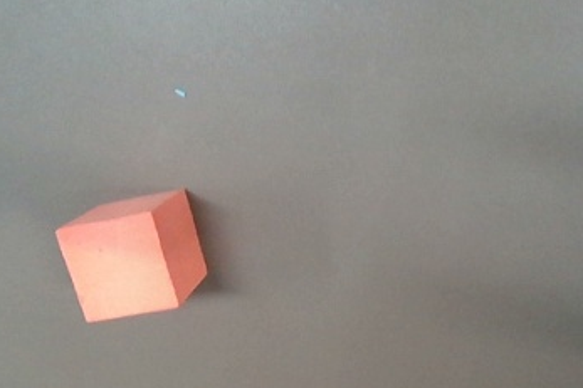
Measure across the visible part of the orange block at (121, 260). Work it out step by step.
Real span ~ 7.9 cm
Opposite edges: (71, 274), (196, 241)
Apparent span = sqrt((196 - 71)**2 + (274 - 241)**2) = 129 px
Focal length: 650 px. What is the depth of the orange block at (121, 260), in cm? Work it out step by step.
Depth = focal length * real span / apparent span = 650 * 7.9 / 129 = 39.8 cm
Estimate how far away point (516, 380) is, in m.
0.44
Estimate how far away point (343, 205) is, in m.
0.41
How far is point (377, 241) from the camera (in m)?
0.41
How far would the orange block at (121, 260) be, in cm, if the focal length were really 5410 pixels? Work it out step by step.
Depth = focal length * real span / apparent span = 5410 * 7.9 / 129 = 331.3 cm
